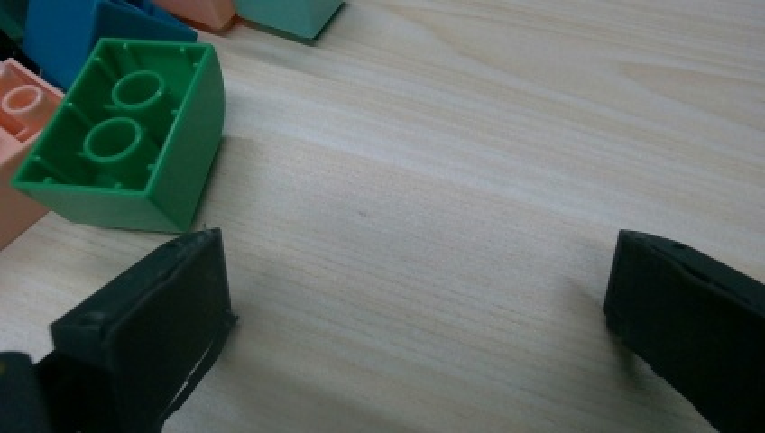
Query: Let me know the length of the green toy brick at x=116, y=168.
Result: Approximately 2.0 in.
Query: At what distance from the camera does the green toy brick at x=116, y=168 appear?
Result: Approximately 3.7 in.
